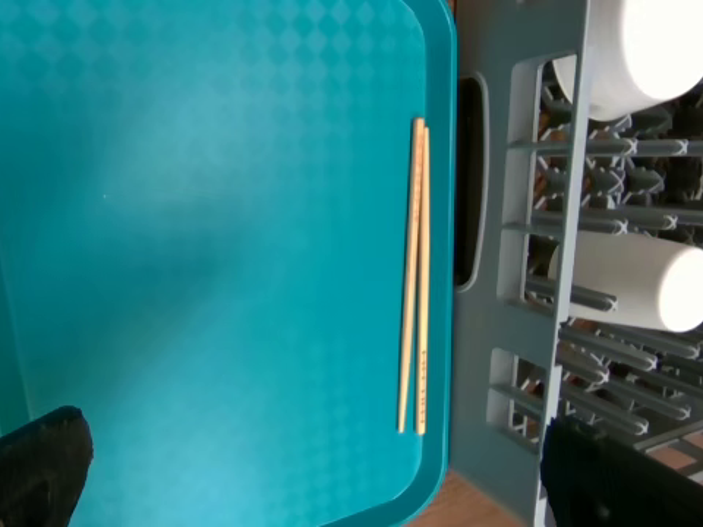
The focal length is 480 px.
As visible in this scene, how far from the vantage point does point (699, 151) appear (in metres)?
0.368

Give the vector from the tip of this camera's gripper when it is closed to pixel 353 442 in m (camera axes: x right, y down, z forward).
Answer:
(0.009, 0.104, 0.270)

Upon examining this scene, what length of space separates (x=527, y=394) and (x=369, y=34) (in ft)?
0.857

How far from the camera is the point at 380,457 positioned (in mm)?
379

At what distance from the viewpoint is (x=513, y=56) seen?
31.0 centimetres

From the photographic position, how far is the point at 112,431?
0.282 metres

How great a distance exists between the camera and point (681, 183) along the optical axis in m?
0.457

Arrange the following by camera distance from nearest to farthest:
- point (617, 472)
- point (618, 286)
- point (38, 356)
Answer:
point (617, 472) < point (38, 356) < point (618, 286)

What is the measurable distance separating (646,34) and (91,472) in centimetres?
42.6

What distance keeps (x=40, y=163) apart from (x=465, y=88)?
0.915 feet

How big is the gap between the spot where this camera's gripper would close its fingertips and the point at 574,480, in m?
0.048

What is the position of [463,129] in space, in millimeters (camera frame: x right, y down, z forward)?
(81, -98, 353)

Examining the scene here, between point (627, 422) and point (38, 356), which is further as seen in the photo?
point (627, 422)

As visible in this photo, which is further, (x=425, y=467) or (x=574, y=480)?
(x=425, y=467)

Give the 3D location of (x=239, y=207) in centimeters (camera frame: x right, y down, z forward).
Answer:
(-7.0, -3.5, 29.4)

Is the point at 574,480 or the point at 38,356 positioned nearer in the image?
the point at 574,480

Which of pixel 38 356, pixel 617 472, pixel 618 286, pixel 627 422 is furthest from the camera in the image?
pixel 627 422

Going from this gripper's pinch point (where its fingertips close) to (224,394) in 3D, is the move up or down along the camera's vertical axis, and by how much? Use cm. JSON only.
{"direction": "down", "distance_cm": 5.3}

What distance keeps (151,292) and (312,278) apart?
0.105m

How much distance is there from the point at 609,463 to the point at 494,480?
0.314 meters

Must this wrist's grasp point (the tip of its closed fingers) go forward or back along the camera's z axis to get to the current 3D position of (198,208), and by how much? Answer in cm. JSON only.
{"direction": "forward", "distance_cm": 18.8}

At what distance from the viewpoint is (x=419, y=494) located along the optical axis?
0.392 metres

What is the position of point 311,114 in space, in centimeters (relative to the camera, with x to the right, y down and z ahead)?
(-2.6, -9.6, 30.5)

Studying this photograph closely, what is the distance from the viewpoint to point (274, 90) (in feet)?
0.959

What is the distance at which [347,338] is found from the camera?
1.138 ft

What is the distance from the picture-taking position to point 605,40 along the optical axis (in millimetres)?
296

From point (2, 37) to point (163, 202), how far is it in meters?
0.112
